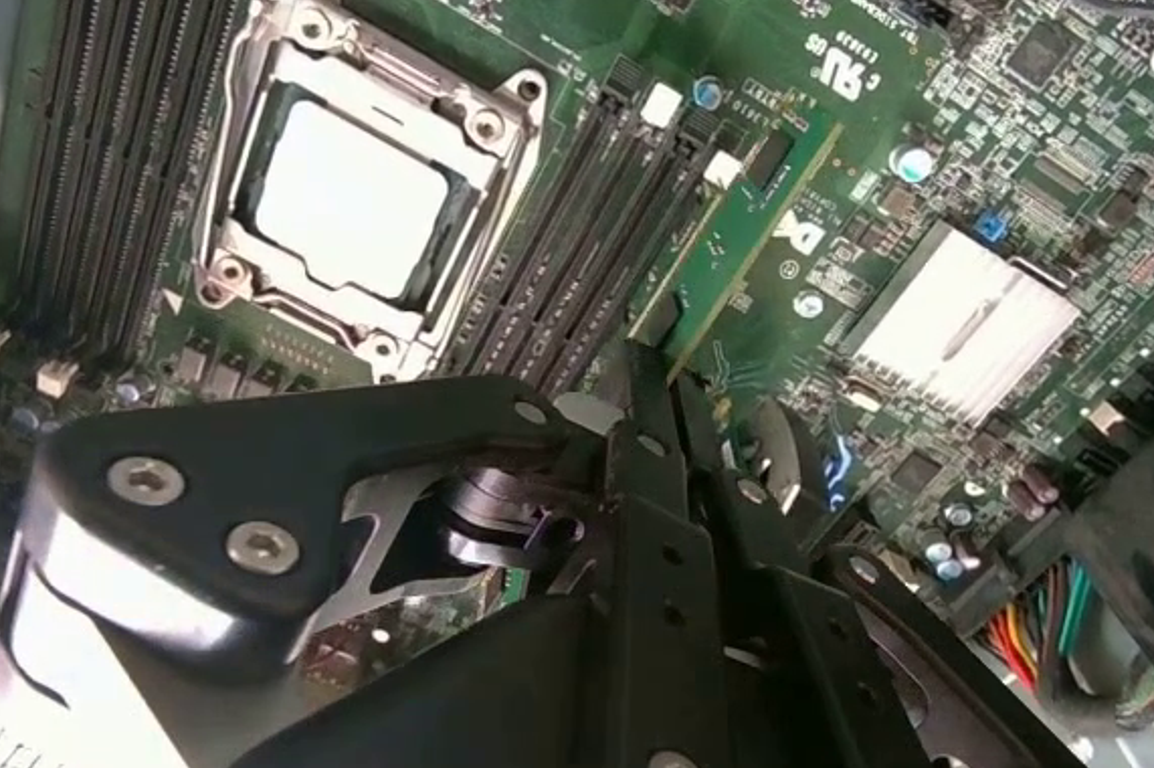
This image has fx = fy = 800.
Tell me the distance from the viewpoint to the ram at (732, 229). Answer: ~16.7 cm
Tell me the distance from the viewpoint to the socket at (354, 188). Answer: ~20.7 cm
Teleop here, how wide is the socket at (354, 188) so I can set the jaws? Answer: ~7.6 cm
The ram at (732, 229) is how far from the socket at (354, 188)? Answer: ~10.1 cm
